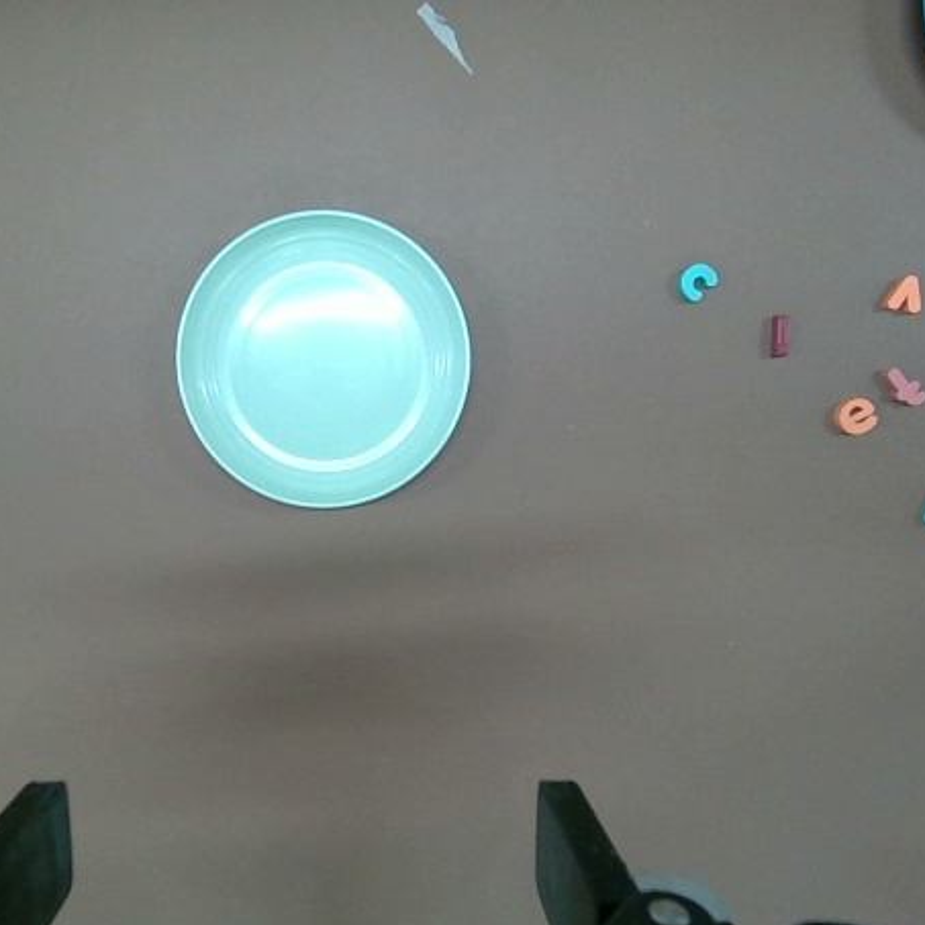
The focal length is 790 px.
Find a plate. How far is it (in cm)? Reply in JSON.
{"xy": [323, 348], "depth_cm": 54.7}
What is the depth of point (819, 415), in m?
0.560
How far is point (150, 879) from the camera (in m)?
0.617
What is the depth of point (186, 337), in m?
0.531
